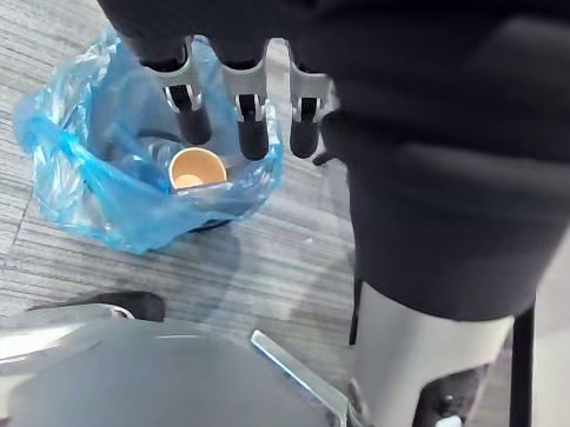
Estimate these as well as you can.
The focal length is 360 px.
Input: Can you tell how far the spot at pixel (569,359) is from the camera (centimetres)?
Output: It's 75.2 centimetres away.
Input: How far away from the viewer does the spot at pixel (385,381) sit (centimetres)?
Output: That's 7.2 centimetres.
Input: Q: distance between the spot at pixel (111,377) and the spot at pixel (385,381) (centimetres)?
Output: roughly 11.8 centimetres
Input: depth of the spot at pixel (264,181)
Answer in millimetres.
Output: It's roughly 379 millimetres from the lens.
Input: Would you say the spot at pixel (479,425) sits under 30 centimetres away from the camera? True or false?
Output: false
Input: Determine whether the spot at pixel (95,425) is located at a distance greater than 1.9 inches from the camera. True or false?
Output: true
